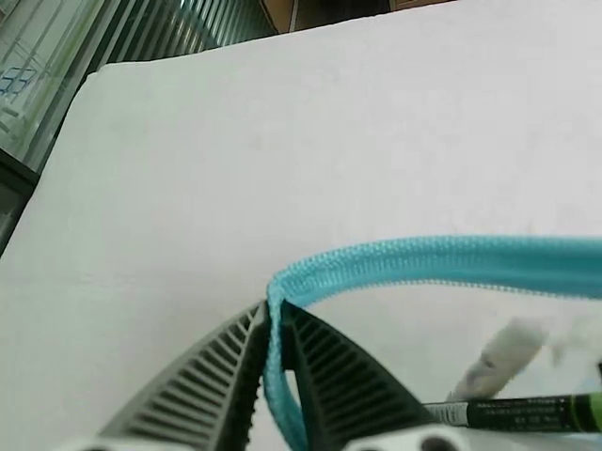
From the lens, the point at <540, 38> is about 33.2 cm away.
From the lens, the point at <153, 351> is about 33.4 cm away.
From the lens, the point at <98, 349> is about 35.0 cm away.
